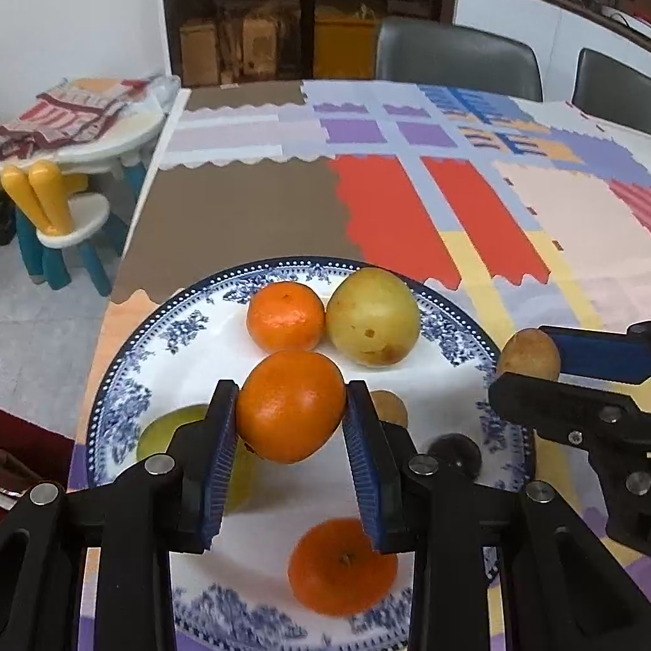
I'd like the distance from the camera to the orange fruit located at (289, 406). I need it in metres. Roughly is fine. Roughly 0.10 m.
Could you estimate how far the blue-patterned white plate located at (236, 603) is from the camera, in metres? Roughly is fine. That's 0.12 m.
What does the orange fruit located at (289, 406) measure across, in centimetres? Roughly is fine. roughly 3 cm
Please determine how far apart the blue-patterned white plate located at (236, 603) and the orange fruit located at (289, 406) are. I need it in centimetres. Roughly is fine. That's roughly 10 cm.
